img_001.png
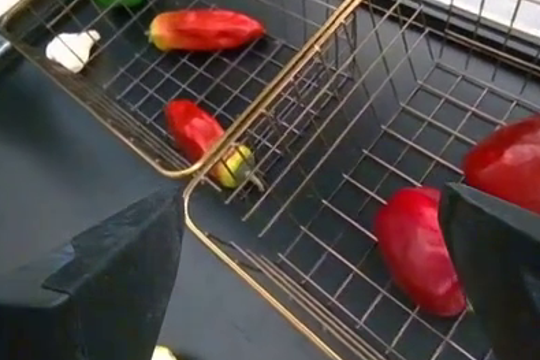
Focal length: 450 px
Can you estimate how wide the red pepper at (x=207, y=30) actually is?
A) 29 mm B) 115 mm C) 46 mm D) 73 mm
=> C)
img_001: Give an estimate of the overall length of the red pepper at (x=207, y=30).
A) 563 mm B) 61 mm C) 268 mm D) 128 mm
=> D)
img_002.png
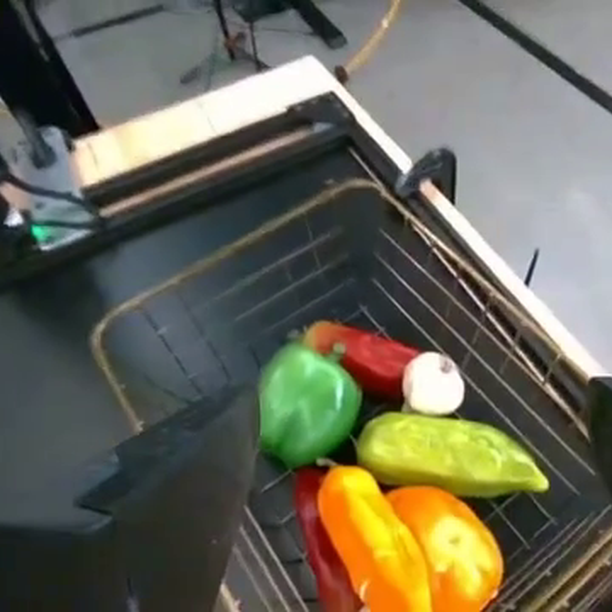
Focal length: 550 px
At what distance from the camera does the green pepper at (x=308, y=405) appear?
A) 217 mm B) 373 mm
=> B)
